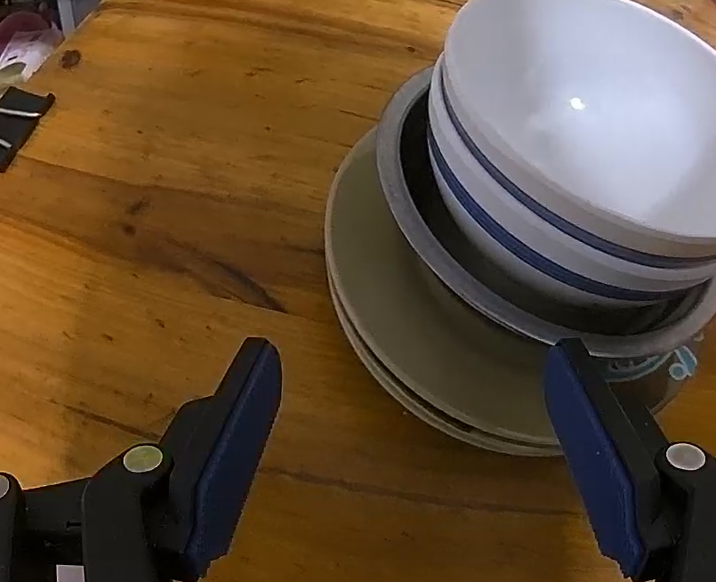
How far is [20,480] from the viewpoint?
0.150 meters

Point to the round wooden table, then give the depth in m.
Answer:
(199, 112), 0.240 m

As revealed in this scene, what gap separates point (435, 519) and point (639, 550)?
11.0cm

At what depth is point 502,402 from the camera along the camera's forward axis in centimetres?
15.5

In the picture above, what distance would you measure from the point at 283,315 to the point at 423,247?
0.245ft

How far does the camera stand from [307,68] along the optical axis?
0.266 m

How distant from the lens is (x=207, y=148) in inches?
9.06

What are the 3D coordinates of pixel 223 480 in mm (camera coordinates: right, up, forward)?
(-22, -31, 83)

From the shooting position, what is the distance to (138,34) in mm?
264

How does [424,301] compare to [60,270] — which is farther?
[60,270]

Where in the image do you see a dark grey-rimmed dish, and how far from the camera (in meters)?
(404,157), 0.157 meters

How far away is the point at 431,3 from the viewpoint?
318 millimetres

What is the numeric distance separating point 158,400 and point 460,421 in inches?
3.87

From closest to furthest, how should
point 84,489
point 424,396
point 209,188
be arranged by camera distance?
1. point 84,489
2. point 424,396
3. point 209,188

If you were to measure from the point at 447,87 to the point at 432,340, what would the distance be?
7.5 cm

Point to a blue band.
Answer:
[540,202]

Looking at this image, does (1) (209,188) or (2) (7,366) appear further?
(1) (209,188)

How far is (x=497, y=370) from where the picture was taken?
160mm

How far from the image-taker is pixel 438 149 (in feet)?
0.449

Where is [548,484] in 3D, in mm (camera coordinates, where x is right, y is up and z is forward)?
(65, -70, 176)
